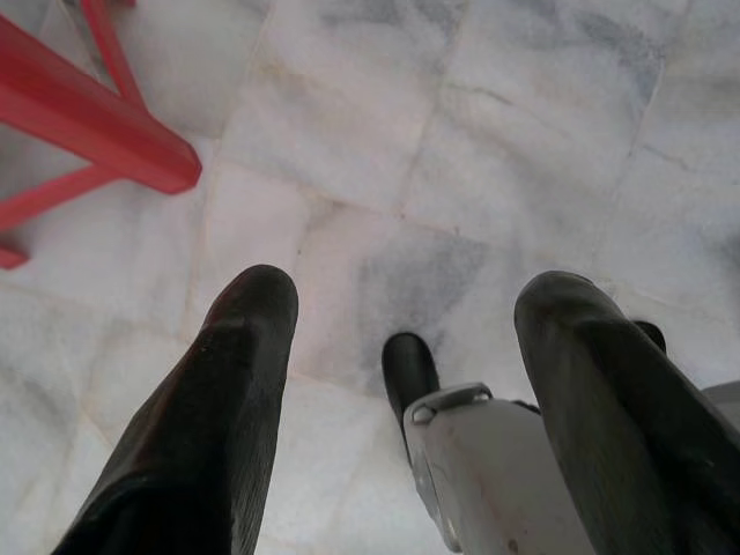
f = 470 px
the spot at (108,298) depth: 25.9 inches
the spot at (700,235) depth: 25.3 inches
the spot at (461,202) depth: 25.9 inches
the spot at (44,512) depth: 25.6 inches
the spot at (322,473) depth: 25.3 inches
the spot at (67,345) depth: 25.9 inches
